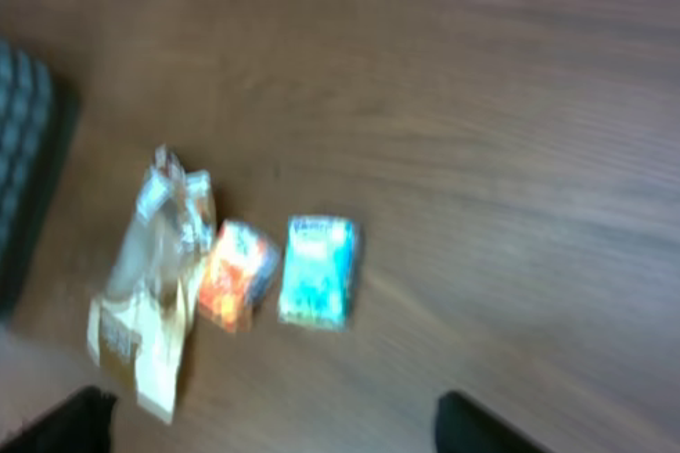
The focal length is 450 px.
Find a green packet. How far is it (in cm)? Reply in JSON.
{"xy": [323, 236], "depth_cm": 33.6}
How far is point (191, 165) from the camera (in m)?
0.45
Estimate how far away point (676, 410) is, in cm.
24.8
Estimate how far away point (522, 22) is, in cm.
30.8
